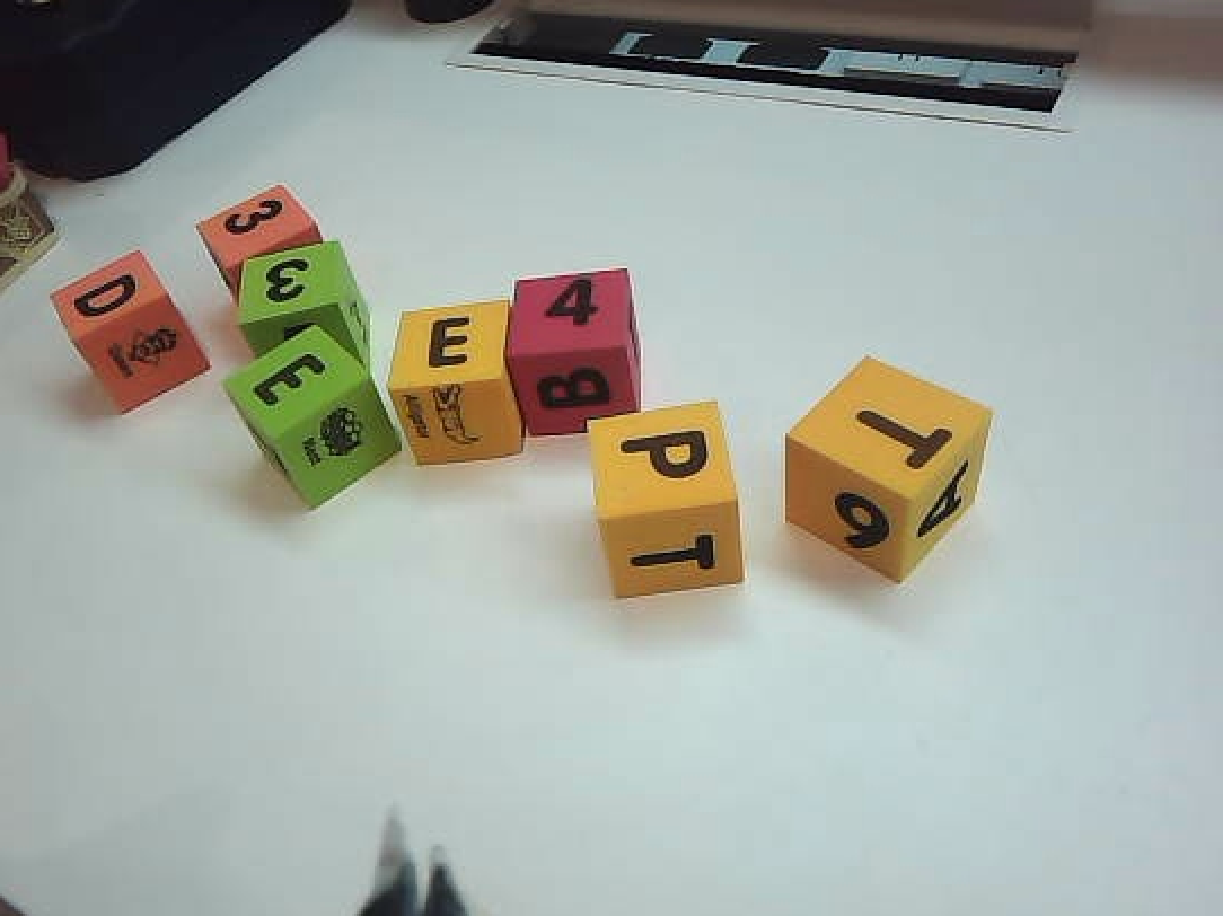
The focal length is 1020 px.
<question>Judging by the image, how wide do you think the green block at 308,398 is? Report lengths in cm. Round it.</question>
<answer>The estimated width of the green block at 308,398 is 5 cm.</answer>
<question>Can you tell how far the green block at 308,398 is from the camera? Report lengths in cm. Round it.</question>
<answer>The green block at 308,398 lies at roughly 44 cm from the camera.</answer>
